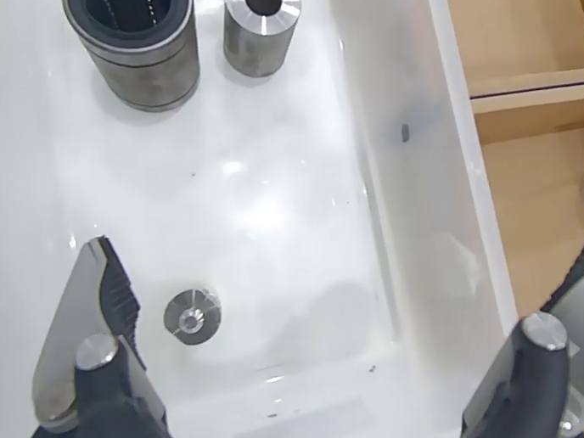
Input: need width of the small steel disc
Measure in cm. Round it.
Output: 3 centimetres, roughly.
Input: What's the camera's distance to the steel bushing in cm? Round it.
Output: About 21 centimetres from the camera.
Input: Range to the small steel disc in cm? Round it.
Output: Close to 22 centimetres.
